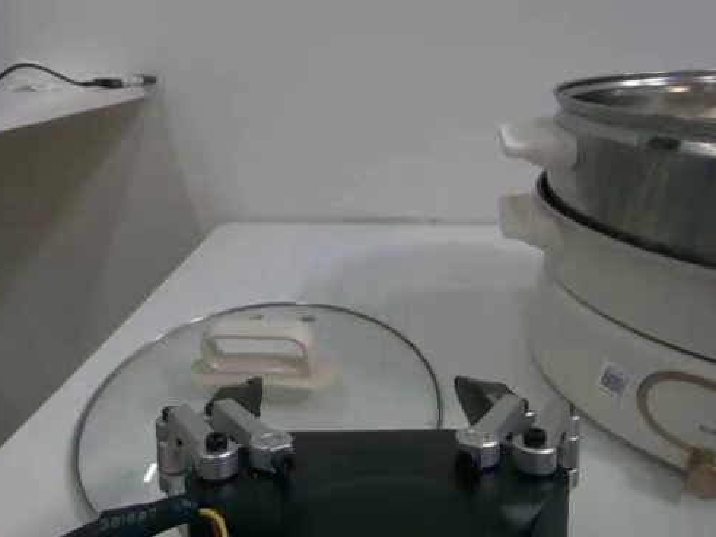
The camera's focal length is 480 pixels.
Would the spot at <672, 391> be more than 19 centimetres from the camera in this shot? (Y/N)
Y
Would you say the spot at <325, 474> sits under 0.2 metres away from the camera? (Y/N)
Y
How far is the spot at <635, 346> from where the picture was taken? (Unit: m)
0.309 metres
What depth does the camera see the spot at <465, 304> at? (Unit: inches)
20.6 inches
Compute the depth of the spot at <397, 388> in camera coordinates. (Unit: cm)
40.2 centimetres
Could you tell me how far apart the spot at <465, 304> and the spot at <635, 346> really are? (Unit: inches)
8.7 inches
